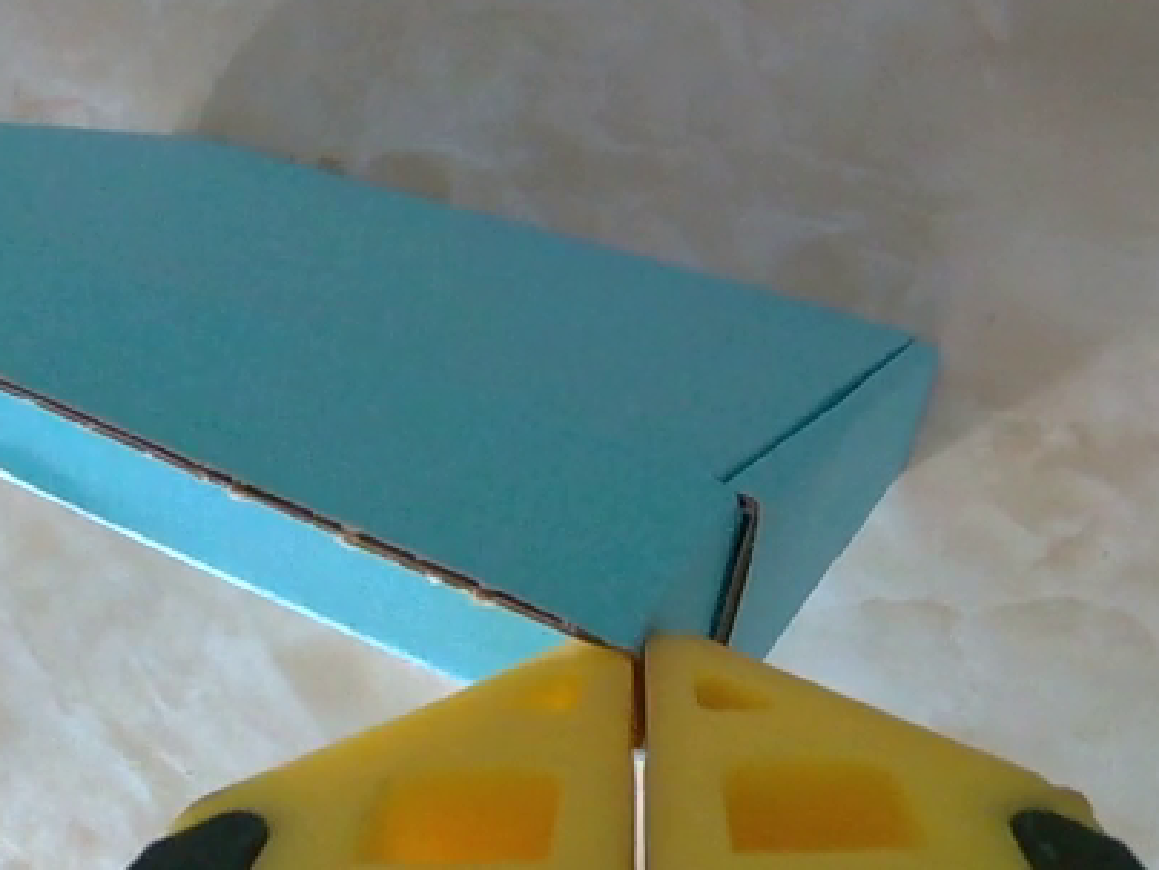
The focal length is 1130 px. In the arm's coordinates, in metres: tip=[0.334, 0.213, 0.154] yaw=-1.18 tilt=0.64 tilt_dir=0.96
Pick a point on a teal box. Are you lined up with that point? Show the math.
Teal box: pixel (477, 440)
Where the gripper would land if lowered vertically: (752, 610)
Error right in the picture ≈ -0.023 m
Error up in the picture ≈ 0.019 m
Picture right, in the arm's axes = (cos(yaw), sin(yaw)) = (cos(-1.18), sin(-1.18)) = (0.381, -0.925)
Picture up, in the arm's axes = (-sin(yaw), cos(yaw)) = (0.925, 0.381)
Move = error right × picture right + error up × picture up = -0.023 × (0.381, -0.925) + 0.019 × (0.925, 0.381) = (0.009, 0.029) m
Target = tip + move = (0.334, 0.213) + (0.009, 0.029) = (0.343, 0.242) m
Length of the move = √(0.009² + 0.029²) = 0.030 m
Lined up (within 0.02 m)? 0.030 ≥ 0.02, so no
